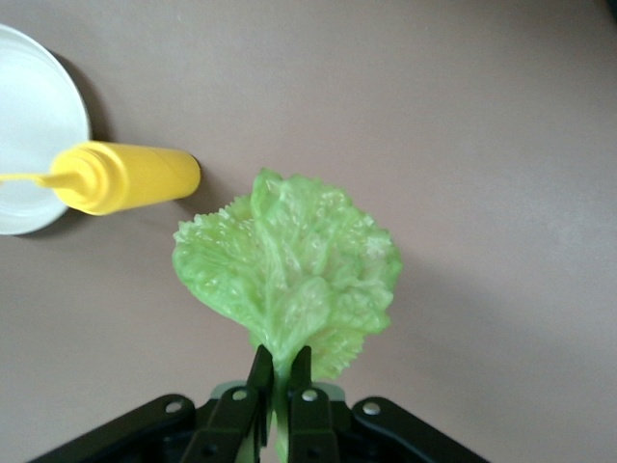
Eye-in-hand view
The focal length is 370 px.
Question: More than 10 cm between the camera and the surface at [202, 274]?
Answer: yes

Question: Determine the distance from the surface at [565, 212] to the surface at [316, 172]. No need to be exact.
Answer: Straight line: 24 cm.

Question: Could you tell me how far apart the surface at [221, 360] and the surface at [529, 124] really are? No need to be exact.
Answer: I'd say 39 cm.

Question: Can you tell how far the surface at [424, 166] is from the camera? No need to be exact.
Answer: 35 cm, roughly.

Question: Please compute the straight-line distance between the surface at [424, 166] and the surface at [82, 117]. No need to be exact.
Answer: About 33 cm, straight-line.

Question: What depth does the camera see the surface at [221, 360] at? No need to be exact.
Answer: The camera is 40 cm from the surface at [221, 360].

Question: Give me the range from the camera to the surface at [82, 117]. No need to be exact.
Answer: 35 cm from the camera.

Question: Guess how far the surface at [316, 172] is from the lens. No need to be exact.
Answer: I'd say 36 cm.

